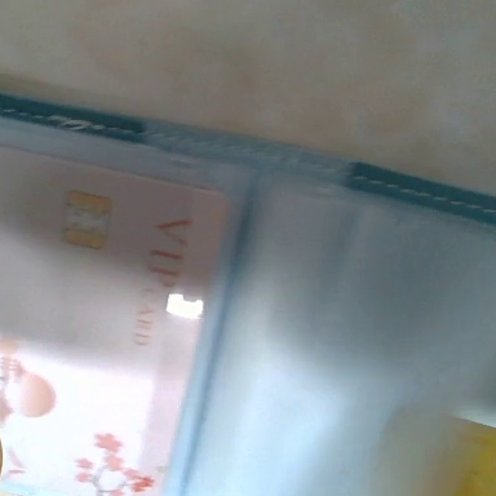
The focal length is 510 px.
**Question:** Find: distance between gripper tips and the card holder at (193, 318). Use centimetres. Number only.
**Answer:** 2.5

